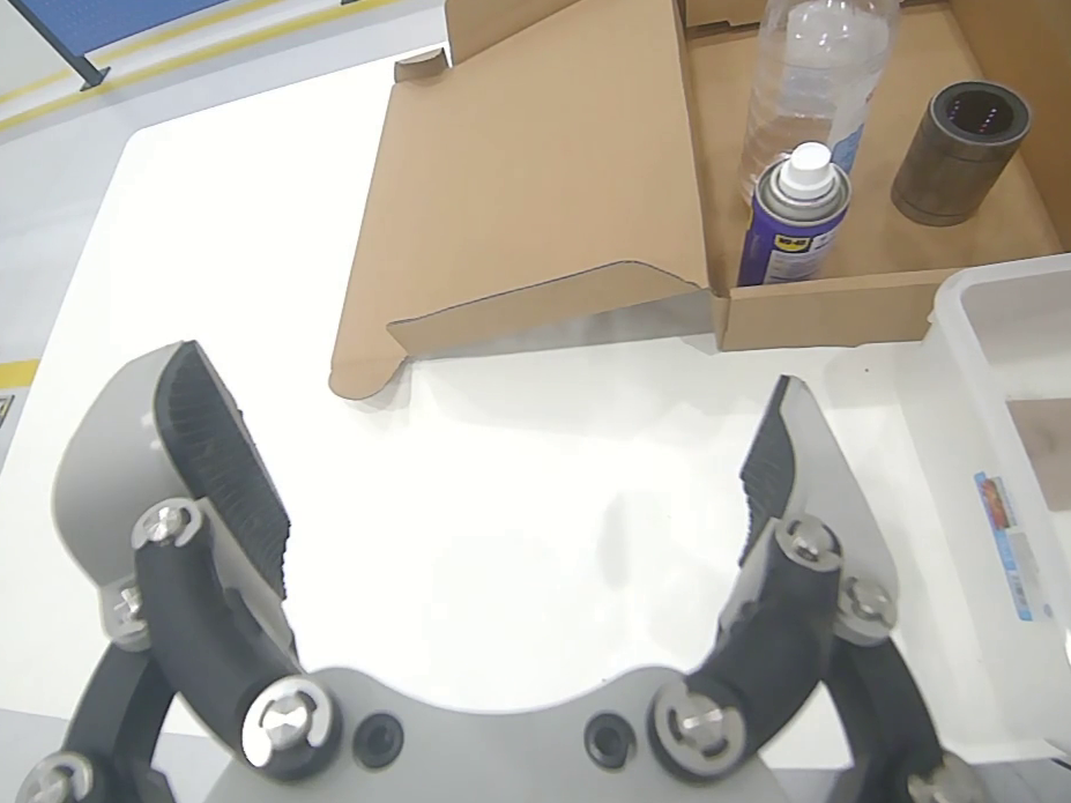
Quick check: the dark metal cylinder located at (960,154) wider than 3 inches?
no

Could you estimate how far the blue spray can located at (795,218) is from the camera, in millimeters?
265 millimeters

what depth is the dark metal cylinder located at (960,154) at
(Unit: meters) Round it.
0.29 meters

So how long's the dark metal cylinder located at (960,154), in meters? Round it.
0.08 meters

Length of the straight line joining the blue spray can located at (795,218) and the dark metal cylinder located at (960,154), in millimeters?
118 millimeters

